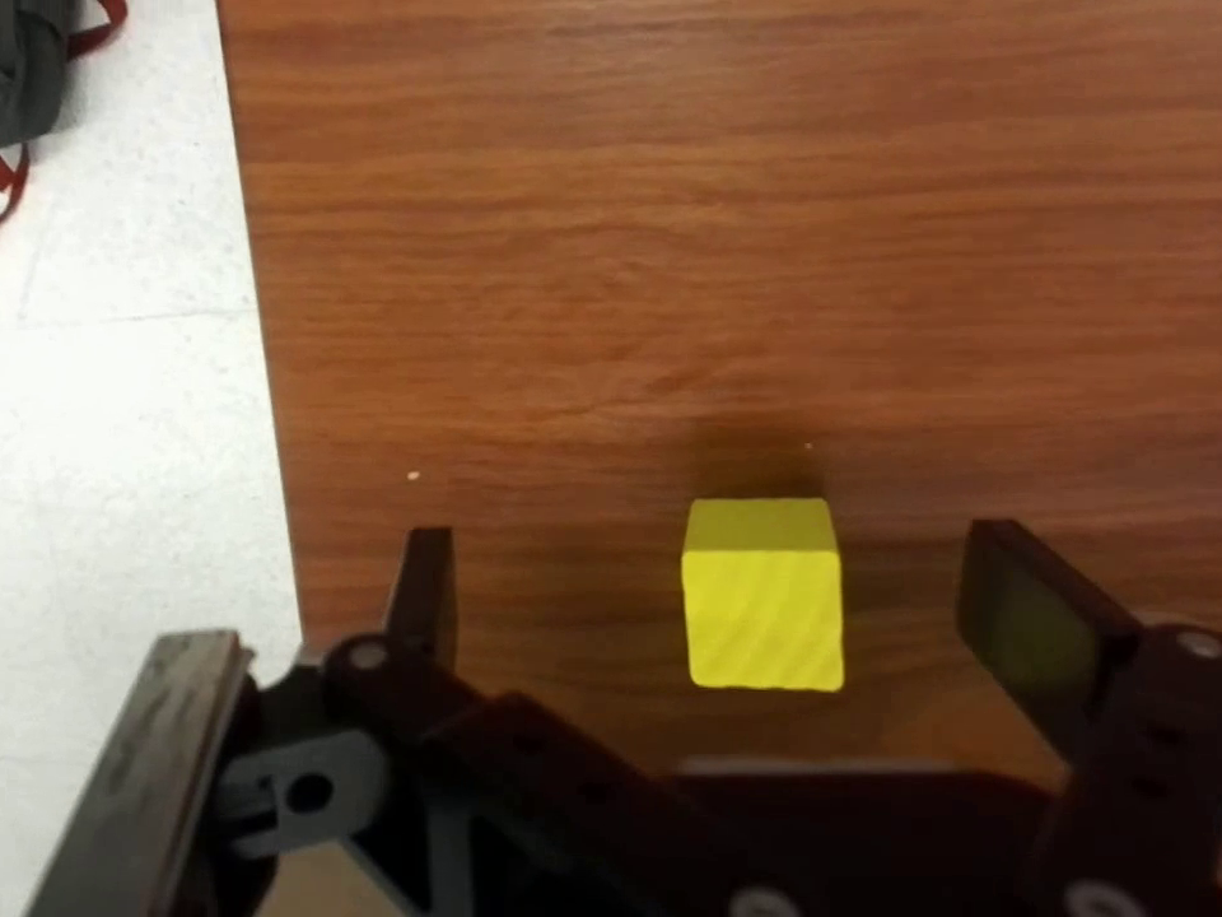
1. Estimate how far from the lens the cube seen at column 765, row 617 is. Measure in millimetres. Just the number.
180
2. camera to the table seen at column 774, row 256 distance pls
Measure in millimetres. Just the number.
199
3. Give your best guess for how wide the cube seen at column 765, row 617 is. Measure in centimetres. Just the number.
3.0
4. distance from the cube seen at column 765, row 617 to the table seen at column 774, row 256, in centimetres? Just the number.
7.6
